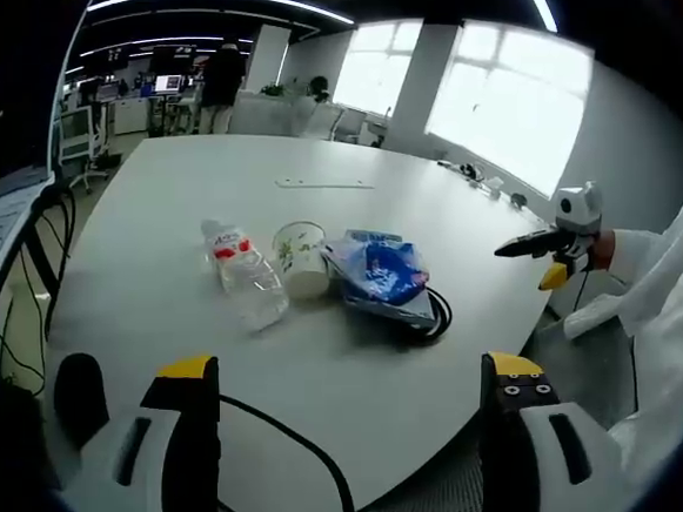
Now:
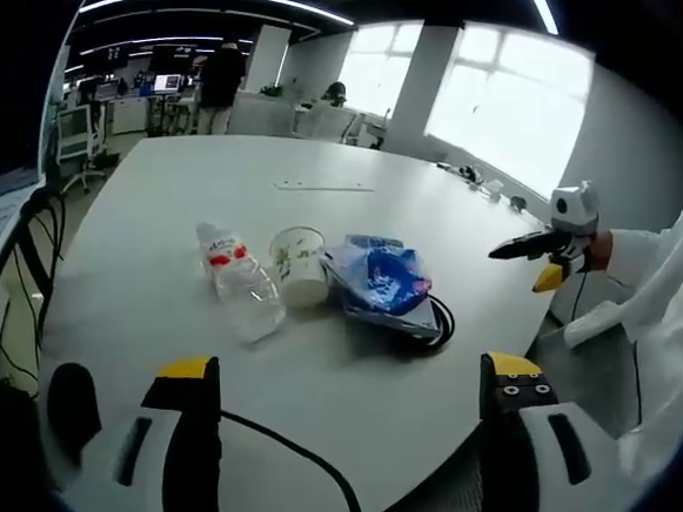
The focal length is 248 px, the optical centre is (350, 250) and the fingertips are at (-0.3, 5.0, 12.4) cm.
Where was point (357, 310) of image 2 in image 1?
[357, 300]
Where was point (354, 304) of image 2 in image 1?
[353, 294]
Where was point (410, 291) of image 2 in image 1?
[408, 283]
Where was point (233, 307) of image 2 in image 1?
[238, 298]
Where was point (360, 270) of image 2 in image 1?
[359, 262]
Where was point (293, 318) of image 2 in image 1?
[296, 308]
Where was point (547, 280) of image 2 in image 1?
[552, 278]
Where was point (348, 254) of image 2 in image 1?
[348, 247]
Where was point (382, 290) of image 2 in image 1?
[381, 281]
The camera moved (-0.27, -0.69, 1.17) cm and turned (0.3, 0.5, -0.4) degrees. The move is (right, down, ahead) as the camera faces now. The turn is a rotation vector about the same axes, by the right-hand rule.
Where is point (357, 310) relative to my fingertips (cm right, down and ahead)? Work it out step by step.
Same point in image 1: (357, 300)
Lens distortion: small
Corrected for the turn = (357, 300) rotated by (-0.3, -0.5, 0.4) degrees = (354, 301)
Disparity in y = 301 − 310 = -9 px, too small to triangulate
Depth ≈ 24.1 cm
Right of the camera = (x − centre x) × depth ÷ focal length = (357 − 350) × 24.1 ÷ 248 = 0.7 cm
Down from the camera = (y − centre y) × depth ÷ focal length = (310 − 250) × 24.1 ÷ 248 = 5.8 cm
From the fingertips = (right, down, depth) − fingertips = (0.7, 5.8, 24.1) − (-0.3, 5.0, 12.4) = (1.0, 0.8, 11.7) cm
Is that point where the fingertips would close? no
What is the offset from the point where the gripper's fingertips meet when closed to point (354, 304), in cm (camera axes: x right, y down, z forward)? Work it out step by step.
Same point in image 1: (353, 294)
Lens distortion: small
Corrected for the turn = (353, 294) rotated by (-0.3, -0.5, 0.4) degrees = (351, 295)
Disparity in y = 295 − 304 = -9 px, too small to triangulate
Depth ≈ 24.8 cm
Right of the camera = (x − centre x) × depth ÷ focal length = (354 − 350) × 24.8 ÷ 248 = 0.4 cm
Down from the camera = (y − centre y) × depth ÷ focal length = (304 − 250) × 24.8 ÷ 248 = 5.4 cm
From the fingertips = (right, down, depth) − fingertips = (0.4, 5.4, 24.8) − (-0.3, 5.0, 12.4) = (0.7, 0.4, 12.4) cm
Is that point where the fingertips would close? no
